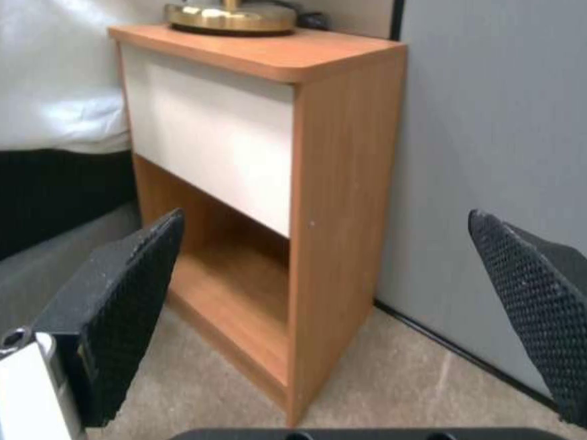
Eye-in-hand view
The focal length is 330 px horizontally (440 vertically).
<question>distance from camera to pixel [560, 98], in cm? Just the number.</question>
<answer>43.0</answer>
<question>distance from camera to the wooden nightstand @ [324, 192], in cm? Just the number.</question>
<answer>41.1</answer>
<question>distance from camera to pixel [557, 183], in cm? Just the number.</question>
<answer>46.0</answer>
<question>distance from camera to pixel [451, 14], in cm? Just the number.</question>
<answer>47.4</answer>
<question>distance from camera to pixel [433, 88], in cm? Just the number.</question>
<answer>51.9</answer>
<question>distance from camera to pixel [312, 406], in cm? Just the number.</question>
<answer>56.0</answer>
